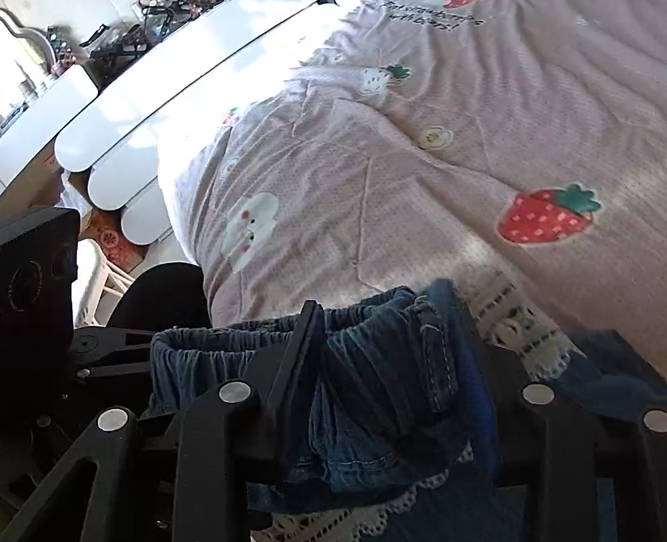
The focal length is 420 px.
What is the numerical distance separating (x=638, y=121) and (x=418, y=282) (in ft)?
0.727

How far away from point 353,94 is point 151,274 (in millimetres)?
317

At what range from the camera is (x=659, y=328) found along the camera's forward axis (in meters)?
0.171

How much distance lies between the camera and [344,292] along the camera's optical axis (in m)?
0.299

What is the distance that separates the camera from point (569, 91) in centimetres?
30.3

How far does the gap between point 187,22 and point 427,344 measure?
5.170ft

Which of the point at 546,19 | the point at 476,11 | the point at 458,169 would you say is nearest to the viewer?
the point at 458,169

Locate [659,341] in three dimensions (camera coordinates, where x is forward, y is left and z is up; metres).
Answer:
(0.167, -0.168, -0.045)

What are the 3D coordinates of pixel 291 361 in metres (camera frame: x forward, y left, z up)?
(0.095, 0.010, -0.021)

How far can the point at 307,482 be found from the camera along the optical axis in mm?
123

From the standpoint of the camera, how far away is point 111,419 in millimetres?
73

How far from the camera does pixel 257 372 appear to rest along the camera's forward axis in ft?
0.306

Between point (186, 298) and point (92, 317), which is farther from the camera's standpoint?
point (92, 317)

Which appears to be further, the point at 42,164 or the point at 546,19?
the point at 42,164

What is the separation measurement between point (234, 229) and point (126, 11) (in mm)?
1530

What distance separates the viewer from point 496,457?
6.6cm

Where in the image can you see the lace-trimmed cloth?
(348, 531)

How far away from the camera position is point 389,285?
0.927 ft
